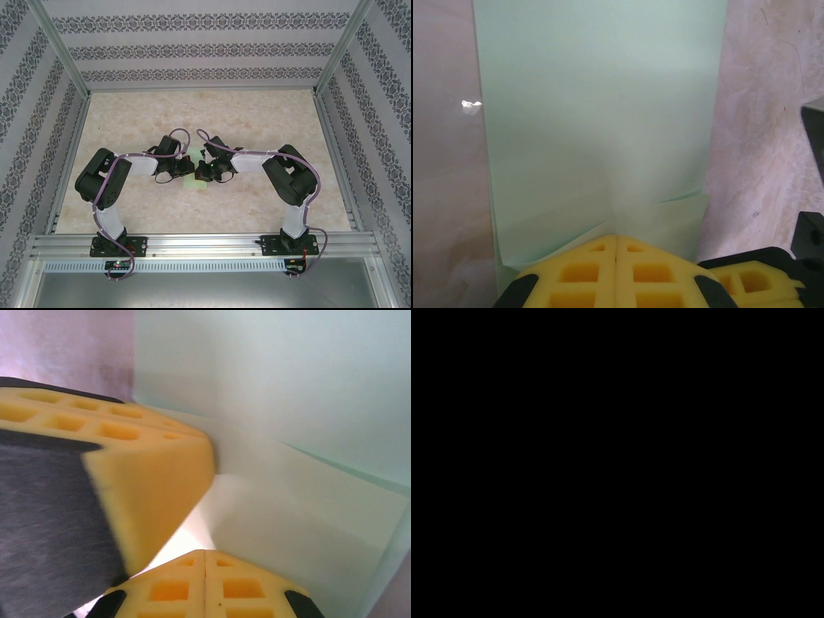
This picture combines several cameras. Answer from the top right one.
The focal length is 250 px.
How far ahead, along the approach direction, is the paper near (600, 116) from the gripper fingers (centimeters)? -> 0.7
